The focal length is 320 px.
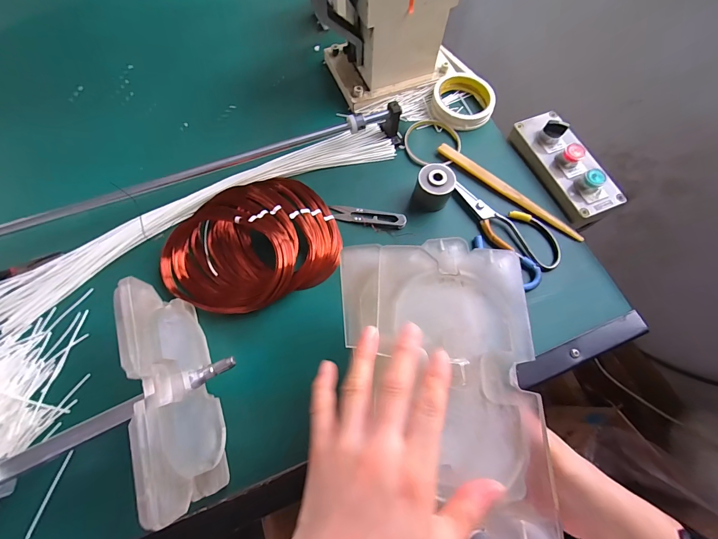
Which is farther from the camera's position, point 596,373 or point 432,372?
point 596,373

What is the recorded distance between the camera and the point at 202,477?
10.98 inches

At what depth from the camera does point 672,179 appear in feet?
2.342

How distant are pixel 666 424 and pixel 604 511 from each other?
0.964 m

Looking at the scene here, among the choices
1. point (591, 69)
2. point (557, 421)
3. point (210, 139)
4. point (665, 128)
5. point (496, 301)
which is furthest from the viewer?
point (557, 421)

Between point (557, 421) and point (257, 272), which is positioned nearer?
point (257, 272)

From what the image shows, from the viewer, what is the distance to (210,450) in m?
0.287

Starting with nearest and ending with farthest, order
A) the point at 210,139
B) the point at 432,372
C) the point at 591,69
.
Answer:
the point at 432,372, the point at 210,139, the point at 591,69

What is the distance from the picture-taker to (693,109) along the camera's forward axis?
0.598 metres

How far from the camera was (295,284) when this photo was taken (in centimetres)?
37.7

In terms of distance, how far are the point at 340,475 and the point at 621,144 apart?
3.365 ft

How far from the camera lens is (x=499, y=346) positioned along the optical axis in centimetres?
23.0

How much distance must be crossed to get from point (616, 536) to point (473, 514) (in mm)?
169

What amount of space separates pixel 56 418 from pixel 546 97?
1280mm

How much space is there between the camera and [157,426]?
0.243 metres

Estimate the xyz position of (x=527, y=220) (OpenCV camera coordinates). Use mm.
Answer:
(224, -66, 421)

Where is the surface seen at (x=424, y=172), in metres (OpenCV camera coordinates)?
(0.084, -0.124, 0.404)

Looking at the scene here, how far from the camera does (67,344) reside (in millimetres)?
366

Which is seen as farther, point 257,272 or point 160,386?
point 257,272

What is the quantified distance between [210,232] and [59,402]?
24.3 cm

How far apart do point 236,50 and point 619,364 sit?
1.485m

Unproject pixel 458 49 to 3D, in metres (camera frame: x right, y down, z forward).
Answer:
(0.356, -0.790, 1.132)

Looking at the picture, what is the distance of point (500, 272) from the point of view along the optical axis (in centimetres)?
24.8
